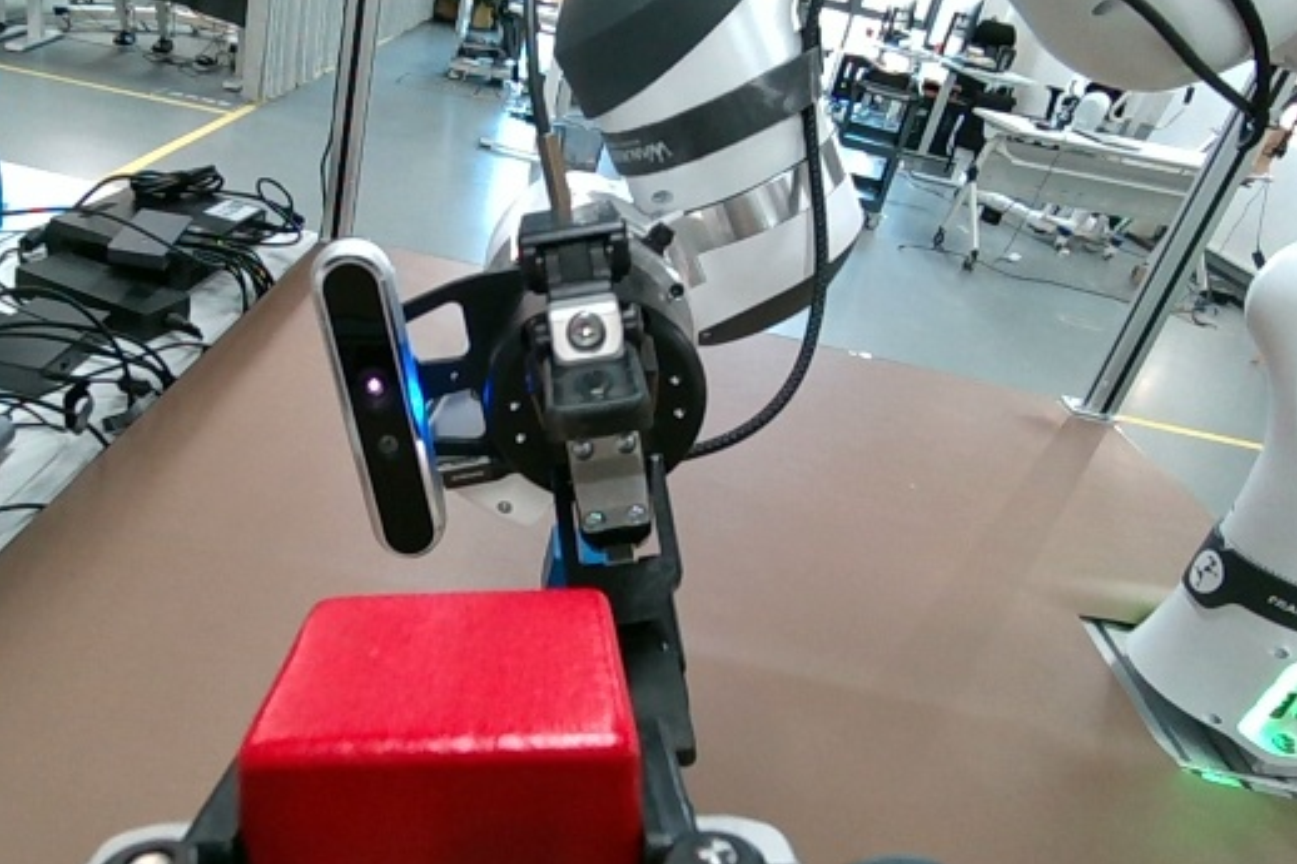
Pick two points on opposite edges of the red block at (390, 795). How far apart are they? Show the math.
Physical size ≈ 4.9 cm
Endpoints: (241, 799), (639, 790)
Size in pixels = √((639 - 241)² + (799 - 790)²) = 398 px
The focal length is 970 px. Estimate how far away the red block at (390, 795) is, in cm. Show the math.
Depth = focal length · physical size / size in pixels = 970 · 4.9 / 398 = 11.9 cm
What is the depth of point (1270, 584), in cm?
75.1
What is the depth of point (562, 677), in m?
0.14
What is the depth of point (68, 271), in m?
1.12
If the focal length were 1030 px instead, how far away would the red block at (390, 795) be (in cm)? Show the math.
Depth = focal length · physical size / size in pixels = 1030 · 4.9 / 398 = 12.7 cm
